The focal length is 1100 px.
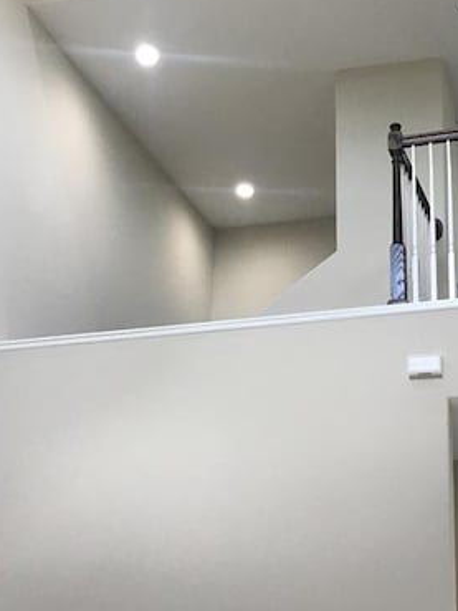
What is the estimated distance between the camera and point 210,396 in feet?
19.5

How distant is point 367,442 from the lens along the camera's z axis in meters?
5.53

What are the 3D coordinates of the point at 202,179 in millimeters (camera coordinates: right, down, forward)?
(-217, -1069, 9582)

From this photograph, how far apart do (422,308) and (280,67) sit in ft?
9.52

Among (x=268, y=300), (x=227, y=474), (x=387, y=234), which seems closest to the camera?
(x=227, y=474)

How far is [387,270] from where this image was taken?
7.13 metres

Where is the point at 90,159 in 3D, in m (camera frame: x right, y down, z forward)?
(-0.97, -1.02, 8.02)

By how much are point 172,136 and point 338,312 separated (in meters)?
3.51

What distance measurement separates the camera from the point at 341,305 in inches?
279

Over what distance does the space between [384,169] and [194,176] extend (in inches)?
95.8

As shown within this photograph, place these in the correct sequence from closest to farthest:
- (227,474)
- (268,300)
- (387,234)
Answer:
1. (227,474)
2. (387,234)
3. (268,300)

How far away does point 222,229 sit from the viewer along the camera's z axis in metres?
10.5

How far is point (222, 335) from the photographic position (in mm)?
6048

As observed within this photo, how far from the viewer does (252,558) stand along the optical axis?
5529 millimetres

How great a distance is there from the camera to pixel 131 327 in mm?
8394

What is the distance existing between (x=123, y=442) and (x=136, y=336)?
609mm

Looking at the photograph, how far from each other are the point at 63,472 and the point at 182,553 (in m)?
0.87

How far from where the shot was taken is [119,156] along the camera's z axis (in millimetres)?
8557

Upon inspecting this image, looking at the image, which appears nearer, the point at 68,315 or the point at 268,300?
the point at 68,315

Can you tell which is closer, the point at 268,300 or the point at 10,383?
the point at 10,383

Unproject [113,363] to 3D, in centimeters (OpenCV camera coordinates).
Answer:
(-64, 33, 621)

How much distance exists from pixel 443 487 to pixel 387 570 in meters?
0.49
